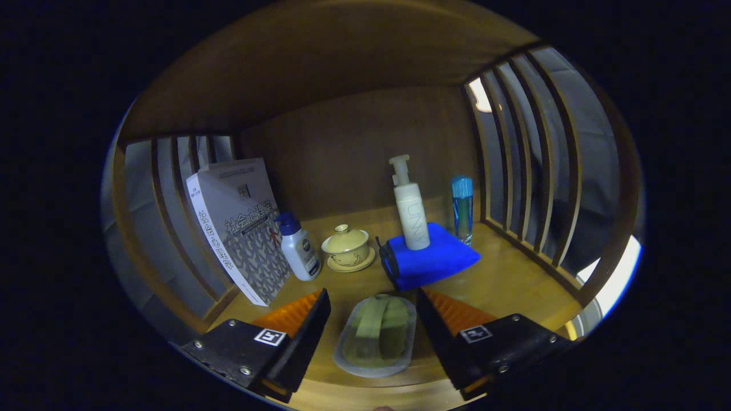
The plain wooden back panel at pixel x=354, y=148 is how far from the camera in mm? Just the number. 339
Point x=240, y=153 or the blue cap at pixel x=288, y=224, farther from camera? point x=240, y=153
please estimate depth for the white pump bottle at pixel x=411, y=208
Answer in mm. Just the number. 290
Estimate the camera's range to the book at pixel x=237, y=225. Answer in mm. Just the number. 215
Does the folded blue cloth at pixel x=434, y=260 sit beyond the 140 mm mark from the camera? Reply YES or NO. YES
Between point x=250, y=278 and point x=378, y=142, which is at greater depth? point x=378, y=142
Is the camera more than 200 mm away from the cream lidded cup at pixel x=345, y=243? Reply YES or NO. YES
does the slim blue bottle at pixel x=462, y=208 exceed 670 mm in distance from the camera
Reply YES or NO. NO
